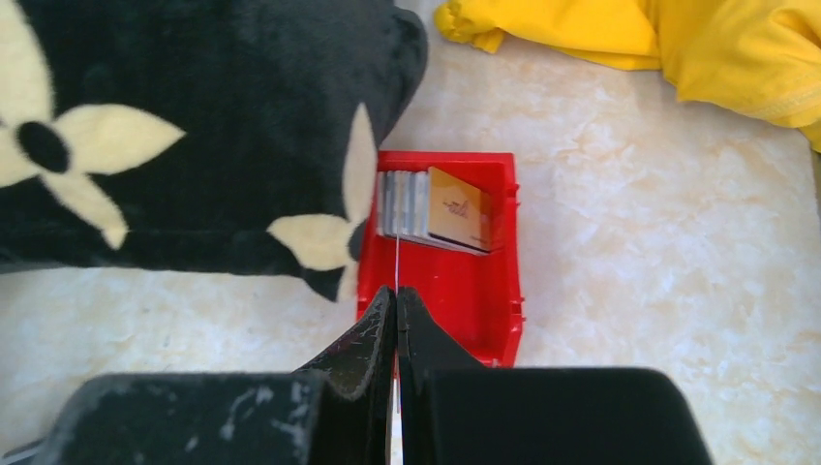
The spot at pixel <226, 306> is 0.000 metres above the floor.
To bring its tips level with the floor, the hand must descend 0.239 metres.
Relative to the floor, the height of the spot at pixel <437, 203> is 0.067 metres.
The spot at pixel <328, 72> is 0.152 metres above the floor.
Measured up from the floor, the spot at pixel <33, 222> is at 0.103 metres.
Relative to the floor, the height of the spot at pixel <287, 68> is 0.165 metres.
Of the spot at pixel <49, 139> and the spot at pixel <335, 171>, the spot at pixel <49, 139> is higher.
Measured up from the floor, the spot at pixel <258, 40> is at 0.175 metres.
